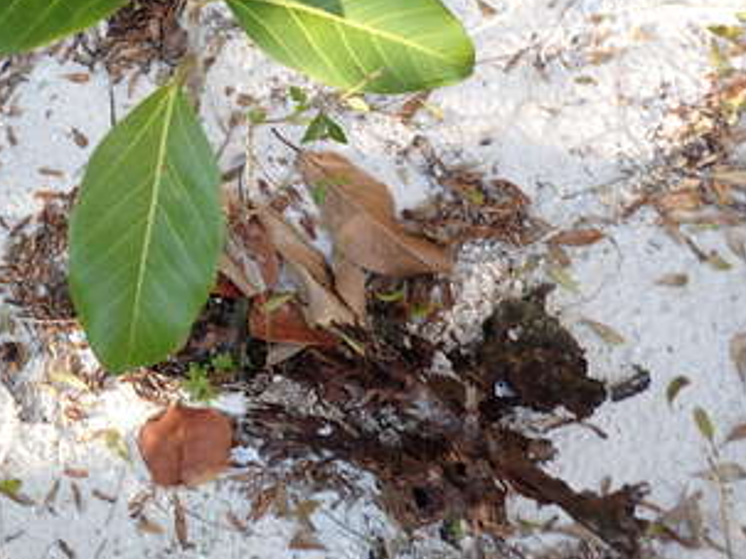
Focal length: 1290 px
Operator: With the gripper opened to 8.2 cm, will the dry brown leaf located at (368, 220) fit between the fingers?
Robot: yes
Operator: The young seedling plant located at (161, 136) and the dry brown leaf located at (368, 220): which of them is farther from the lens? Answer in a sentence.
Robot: The dry brown leaf is further away.
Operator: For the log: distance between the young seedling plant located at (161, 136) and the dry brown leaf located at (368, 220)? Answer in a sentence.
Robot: I'd say 13.2 cm.
